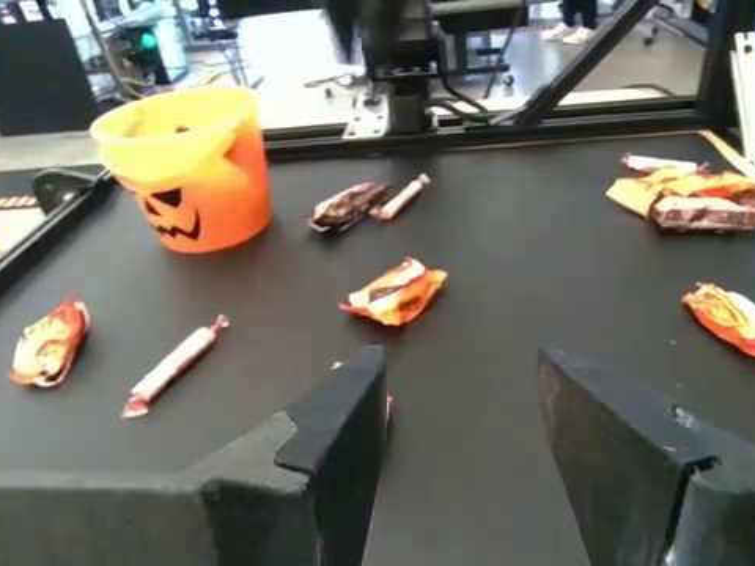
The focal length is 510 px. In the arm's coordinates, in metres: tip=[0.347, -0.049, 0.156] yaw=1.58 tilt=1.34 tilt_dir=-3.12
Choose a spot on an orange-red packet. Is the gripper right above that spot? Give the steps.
Orange-red packet: pixel (392, 299)
Where the gripper would land: below the image
Gap right in the image ≈ -0.038 m
Gap up in the image ≈ 0.218 m
Image right, in the arm's axes = (cos(yaw), sin(yaw)) = (cos(1.58), sin(1.58)) = (-0.009, 1.000)
Image up, in the arm's axes = (-sin(yaw), cos(yaw)) = (-1.000, -0.009)
Move = gap right × image right + gap up × image up = -0.038 × (-0.009, 1.000) + 0.218 × (-1.000, -0.009) = (-0.218, -0.040) m
Target = tip + move = (0.347, -0.049) + (-0.218, -0.040) = (0.129, -0.089) m
Distance to move = √((-0.218)² + (-0.040)²) = 0.222 m
Lined up (within 0.02 m)? 0.222 ≥ 0.02, so no
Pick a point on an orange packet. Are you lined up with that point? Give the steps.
Orange packet: pixel (51, 340)
Where the gripper would land: below the image
Gap right in the image ≈ -0.282 m
Gap up in the image ≈ 0.199 m
Image right, in the arm's axes = (cos(yaw), sin(yaw)) = (cos(1.58), sin(1.58)) = (-0.009, 1.000)
Image up, in the arm's axes = (-sin(yaw), cos(yaw)) = (-1.000, -0.009)
Move = gap right × image right + gap up × image up = -0.282 × (-0.009, 1.000) + 0.199 × (-1.000, -0.009) = (-0.196, -0.284) m
Target = tip + move = (0.347, -0.049) + (-0.196, -0.284) = (0.151, -0.333) m
Distance to move = √((-0.196)² + (-0.284)²) = 0.345 m
Lined up (within 0.02 m)? 0.345 ≥ 0.02, so no
